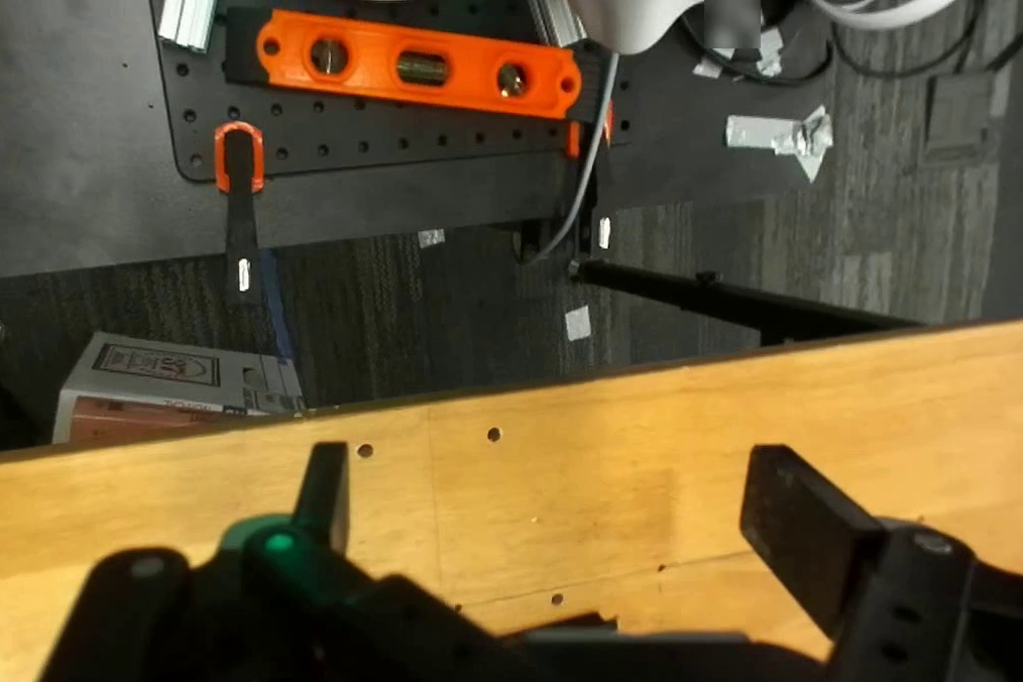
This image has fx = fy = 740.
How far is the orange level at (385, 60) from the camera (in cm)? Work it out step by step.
True size ≈ 21.9 cm
Endpoints: (227, 42), (581, 84)
Size in the image = sqrt((581 - 227)^2 + (84 - 42)^2) = 356 px
Depth = focal length * true size / size in the image = 740 * 21.9 / 356 = 45.5 cm
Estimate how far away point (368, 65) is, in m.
0.441
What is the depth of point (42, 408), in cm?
120.8
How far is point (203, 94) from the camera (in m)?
0.435
